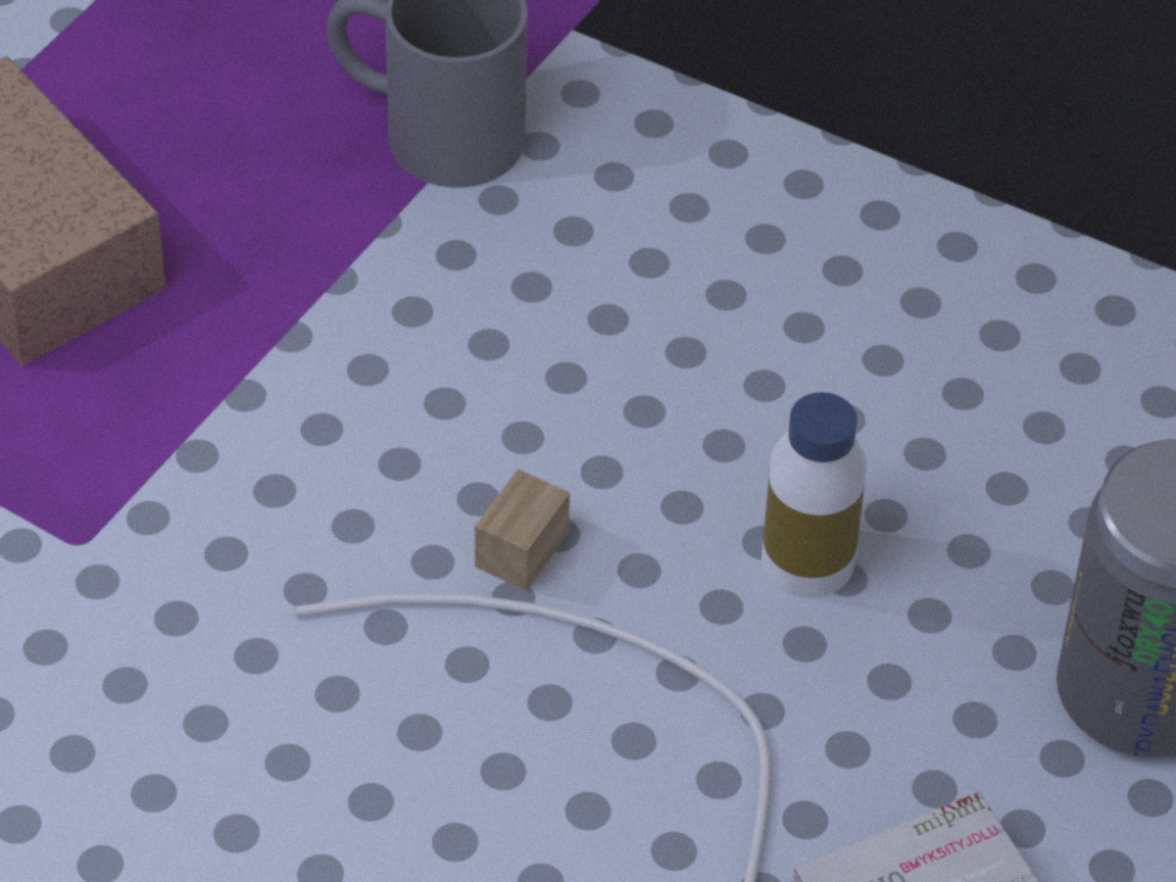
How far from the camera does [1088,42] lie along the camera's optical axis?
2.249m

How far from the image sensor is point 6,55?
1875 mm

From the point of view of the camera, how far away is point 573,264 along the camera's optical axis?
6.134 ft

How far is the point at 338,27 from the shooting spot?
189.2 centimetres

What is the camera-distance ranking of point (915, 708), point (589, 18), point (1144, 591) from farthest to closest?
point (589, 18), point (915, 708), point (1144, 591)

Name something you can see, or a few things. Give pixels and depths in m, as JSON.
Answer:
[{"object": "bottle", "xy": [814, 498], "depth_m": 1.685}, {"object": "mug", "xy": [446, 83], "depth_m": 1.843}]

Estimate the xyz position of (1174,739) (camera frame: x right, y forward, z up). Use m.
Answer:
(0.261, 1.673, -0.133)

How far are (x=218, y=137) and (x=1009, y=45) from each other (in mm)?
582

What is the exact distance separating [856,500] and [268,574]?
27.5 centimetres

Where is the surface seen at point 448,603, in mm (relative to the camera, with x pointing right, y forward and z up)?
(-64, 1732, -75)

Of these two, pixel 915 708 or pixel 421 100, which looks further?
pixel 421 100

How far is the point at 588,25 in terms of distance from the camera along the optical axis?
2.463 metres

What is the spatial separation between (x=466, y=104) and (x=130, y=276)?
7.31 inches

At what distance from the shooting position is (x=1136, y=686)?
164.4 cm

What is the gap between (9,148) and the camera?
1.834m

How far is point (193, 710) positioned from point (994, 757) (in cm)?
36.0

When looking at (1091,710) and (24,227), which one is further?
(24,227)

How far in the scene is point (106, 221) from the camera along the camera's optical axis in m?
1.804
